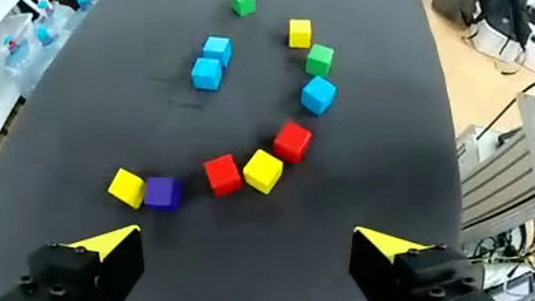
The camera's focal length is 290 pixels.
* **depth to the blue cube near <319, 92> (m):** 0.334
* **width of the yellow cube near <264, 168> in scene (m):** 0.034
